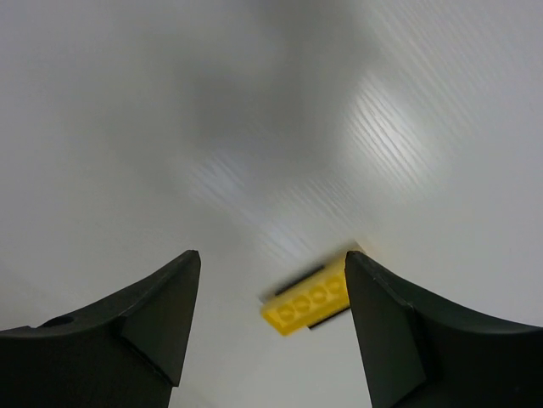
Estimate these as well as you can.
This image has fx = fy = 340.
As far as I can tell, the point at <141, 29> is 19 centimeters from the camera.
The point at <141, 29> and the point at <132, 137> sit about 7 centimeters from each other.
The point at <132, 137> lies at roughly 22 centimeters from the camera.
